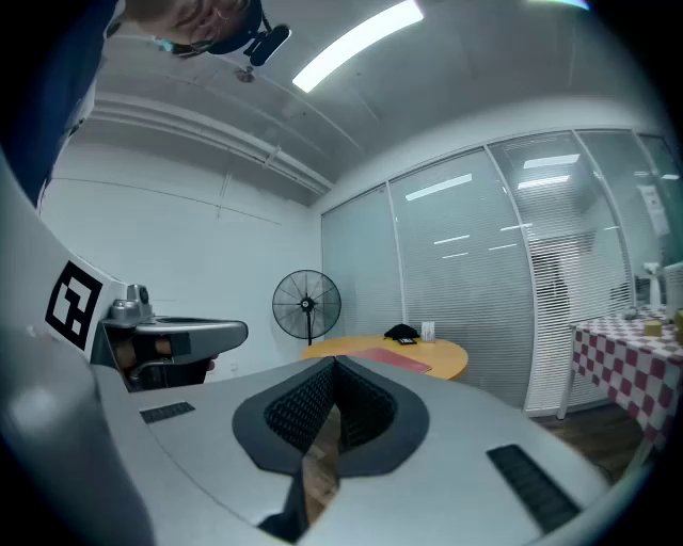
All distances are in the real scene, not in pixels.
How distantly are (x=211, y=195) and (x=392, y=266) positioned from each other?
2121 millimetres

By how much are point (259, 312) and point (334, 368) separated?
5.924ft

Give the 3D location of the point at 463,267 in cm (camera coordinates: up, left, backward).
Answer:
(7.3, -100.2, -112.3)

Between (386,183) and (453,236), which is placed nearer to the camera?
(453,236)

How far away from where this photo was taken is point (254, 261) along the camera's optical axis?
1.707 m

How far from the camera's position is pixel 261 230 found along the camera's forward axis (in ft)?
5.999

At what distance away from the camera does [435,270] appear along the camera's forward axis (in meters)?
1.271

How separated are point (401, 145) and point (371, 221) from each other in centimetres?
102.2

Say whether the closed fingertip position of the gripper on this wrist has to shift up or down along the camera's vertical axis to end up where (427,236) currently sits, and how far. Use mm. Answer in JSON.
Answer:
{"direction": "up", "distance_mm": 415}

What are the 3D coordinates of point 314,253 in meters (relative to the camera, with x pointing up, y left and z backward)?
(0.327, 0.366, -2.277)

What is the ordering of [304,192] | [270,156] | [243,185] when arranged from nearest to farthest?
[270,156] → [243,185] → [304,192]

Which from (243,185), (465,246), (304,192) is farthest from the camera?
(304,192)

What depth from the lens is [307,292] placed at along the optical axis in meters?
1.783

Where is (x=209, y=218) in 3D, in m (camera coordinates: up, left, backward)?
(0.624, 1.396, -1.405)

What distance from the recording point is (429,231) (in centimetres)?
132.7

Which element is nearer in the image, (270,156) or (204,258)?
(204,258)

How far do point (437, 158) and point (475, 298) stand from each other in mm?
1372

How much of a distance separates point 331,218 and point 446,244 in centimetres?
149.8

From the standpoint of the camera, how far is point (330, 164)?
2.279m

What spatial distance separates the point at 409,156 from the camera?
1.477 meters

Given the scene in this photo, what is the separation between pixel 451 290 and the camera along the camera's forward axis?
46.04 inches

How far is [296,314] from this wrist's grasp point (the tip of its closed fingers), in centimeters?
169.4

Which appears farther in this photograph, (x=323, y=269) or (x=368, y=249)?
(x=323, y=269)

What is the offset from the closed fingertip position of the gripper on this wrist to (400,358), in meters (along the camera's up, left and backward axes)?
(-0.372, -0.319, -0.642)

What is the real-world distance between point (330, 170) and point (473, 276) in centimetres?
238.6

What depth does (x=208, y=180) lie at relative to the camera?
1407 millimetres

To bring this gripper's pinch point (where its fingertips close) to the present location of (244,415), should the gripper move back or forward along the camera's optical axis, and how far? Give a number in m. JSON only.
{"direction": "back", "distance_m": 0.057}
